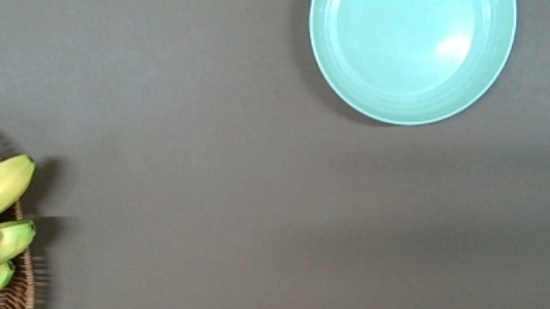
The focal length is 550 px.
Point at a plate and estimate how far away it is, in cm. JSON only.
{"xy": [412, 19], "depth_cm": 54.0}
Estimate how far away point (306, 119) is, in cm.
56.1
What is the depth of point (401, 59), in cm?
54.6
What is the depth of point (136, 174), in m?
0.572
